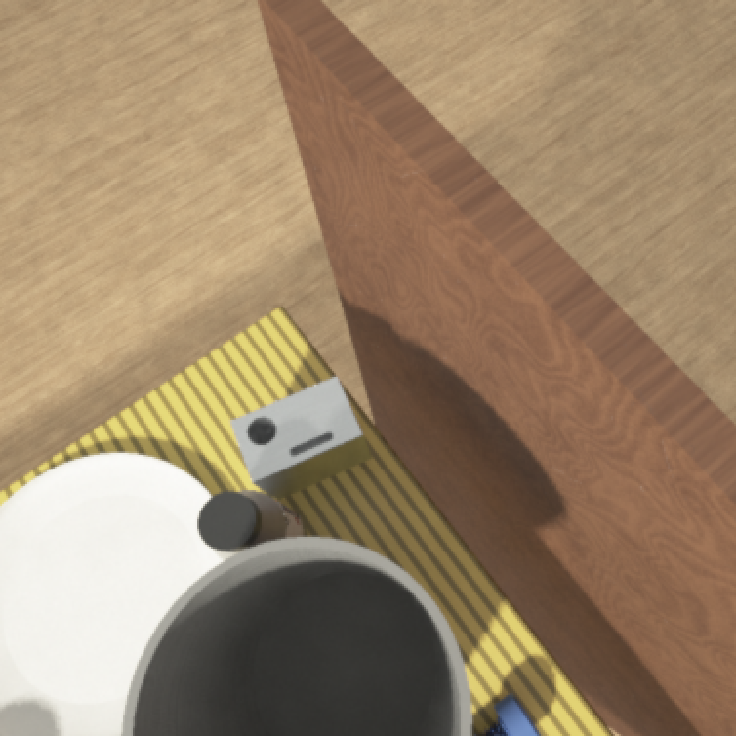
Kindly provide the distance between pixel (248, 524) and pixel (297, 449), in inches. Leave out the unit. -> 2.9
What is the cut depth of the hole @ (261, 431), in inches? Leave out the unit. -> 1.4
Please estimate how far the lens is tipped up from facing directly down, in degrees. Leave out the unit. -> 21
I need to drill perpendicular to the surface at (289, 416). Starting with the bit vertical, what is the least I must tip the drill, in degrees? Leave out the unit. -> 0
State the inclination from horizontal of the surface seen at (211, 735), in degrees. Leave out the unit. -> 88
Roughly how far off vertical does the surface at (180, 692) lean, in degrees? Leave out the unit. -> 1
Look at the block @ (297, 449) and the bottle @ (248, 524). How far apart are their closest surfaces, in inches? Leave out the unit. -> 0.2
